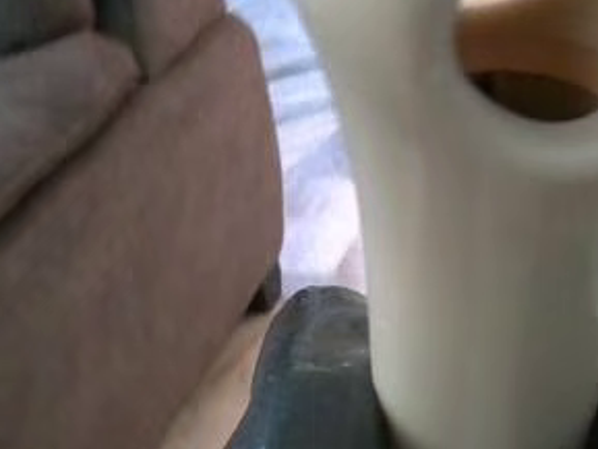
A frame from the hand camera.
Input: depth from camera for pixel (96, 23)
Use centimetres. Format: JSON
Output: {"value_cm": 94.2}
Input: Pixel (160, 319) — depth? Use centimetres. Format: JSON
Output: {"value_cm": 97.0}
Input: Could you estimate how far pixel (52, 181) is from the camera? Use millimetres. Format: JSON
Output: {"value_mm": 842}
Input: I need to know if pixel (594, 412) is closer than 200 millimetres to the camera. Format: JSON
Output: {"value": true}
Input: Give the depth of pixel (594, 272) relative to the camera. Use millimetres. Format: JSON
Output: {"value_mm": 59}
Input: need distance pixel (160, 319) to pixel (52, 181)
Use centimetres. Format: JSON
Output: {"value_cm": 21.0}
